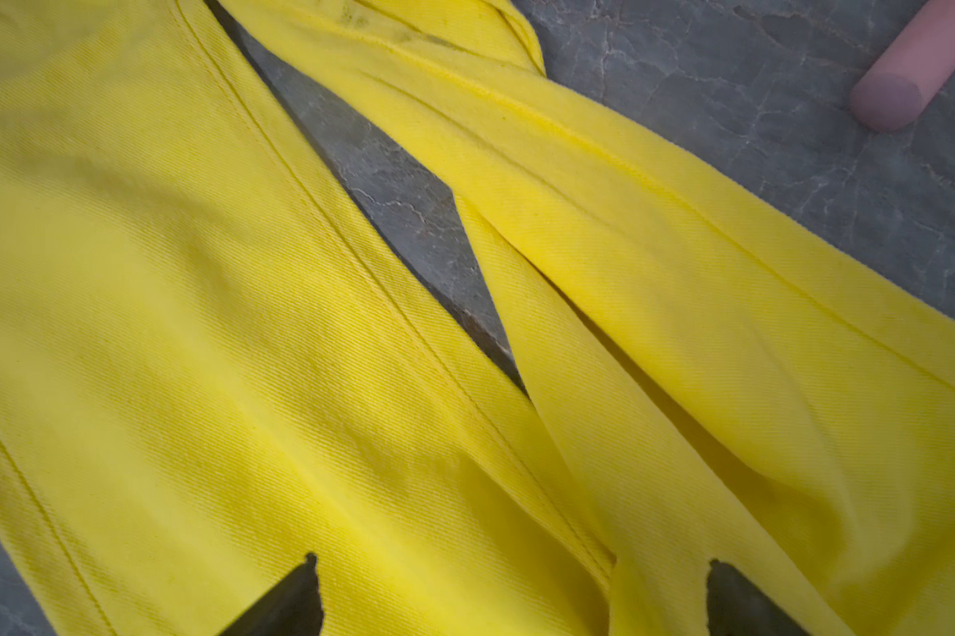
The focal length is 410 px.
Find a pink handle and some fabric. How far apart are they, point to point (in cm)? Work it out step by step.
Pink handle: pixel (921, 57), depth ~ 16.1 cm
Fabric: pixel (172, 318), depth ~ 17.7 cm
Difference across the image ~ 32.1 cm
Depth difference = 17.7 - 16.1 = 1.6 cm
Distance = sqrt(difference across the image**2 + depth difference**2) = sqrt(32.1**2 + 1.6**2) = 32.1 cm
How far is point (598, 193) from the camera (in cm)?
17.8
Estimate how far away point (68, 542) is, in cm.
17.3
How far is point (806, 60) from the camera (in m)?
0.184
